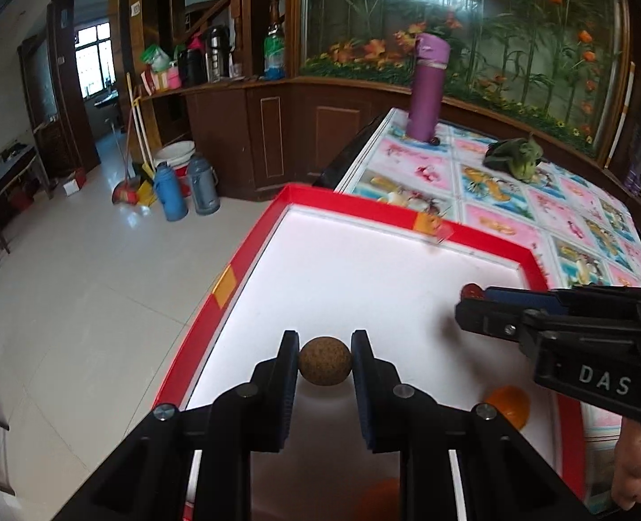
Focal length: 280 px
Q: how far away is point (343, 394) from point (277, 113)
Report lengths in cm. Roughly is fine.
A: 140
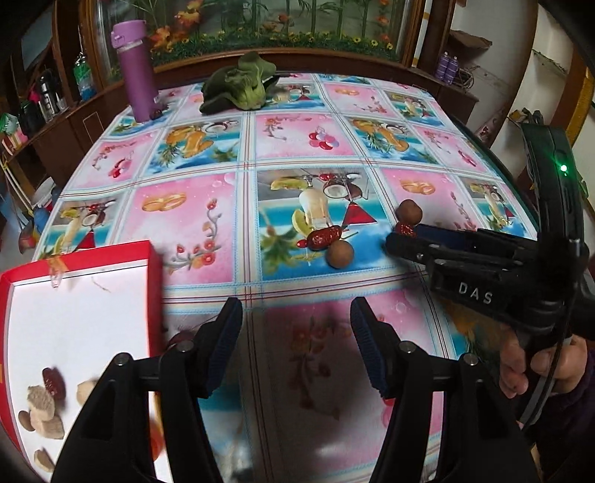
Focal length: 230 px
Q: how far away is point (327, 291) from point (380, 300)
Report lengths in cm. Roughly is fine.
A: 4
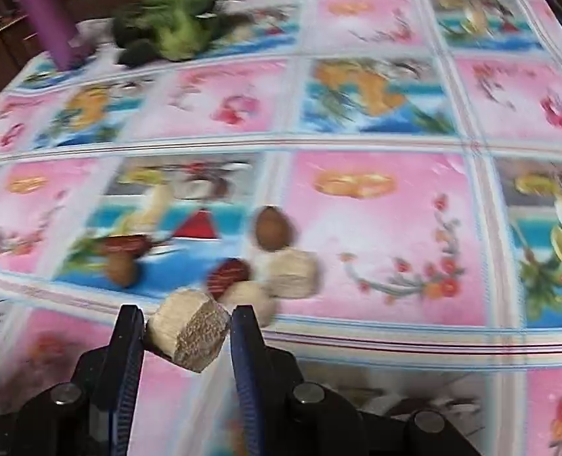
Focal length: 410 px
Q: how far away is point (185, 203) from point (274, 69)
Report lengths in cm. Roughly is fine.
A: 18
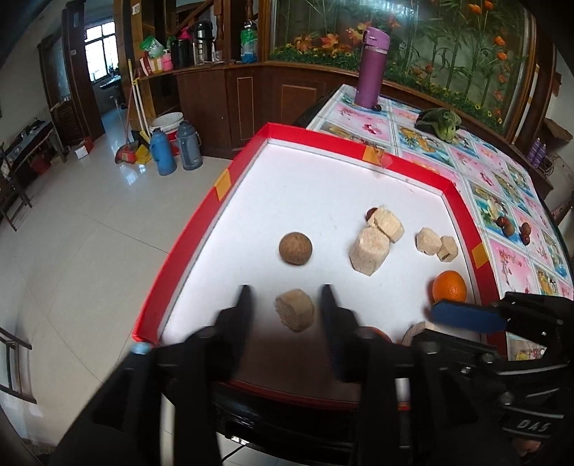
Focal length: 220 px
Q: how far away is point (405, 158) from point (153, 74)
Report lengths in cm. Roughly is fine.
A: 176
